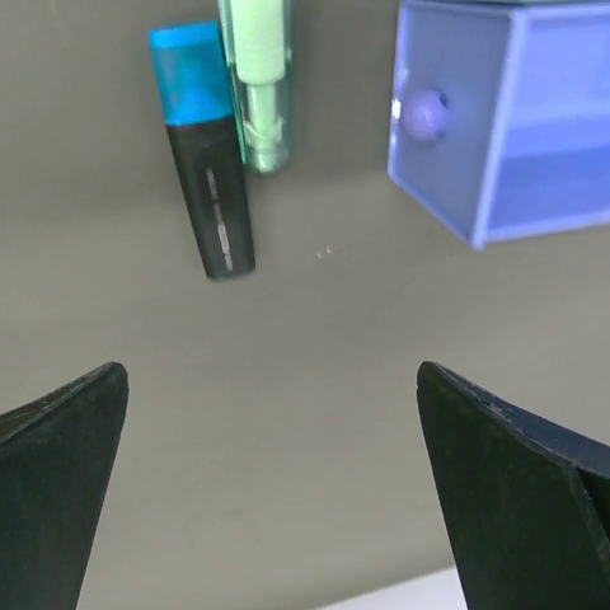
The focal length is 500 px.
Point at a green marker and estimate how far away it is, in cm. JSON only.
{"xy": [256, 26], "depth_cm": 18.1}
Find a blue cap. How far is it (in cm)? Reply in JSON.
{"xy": [191, 75], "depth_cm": 18.2}
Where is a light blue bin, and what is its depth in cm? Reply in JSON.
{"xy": [539, 115], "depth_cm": 23.6}
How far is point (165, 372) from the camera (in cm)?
26.6
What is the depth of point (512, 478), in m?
0.09
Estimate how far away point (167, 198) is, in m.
0.22
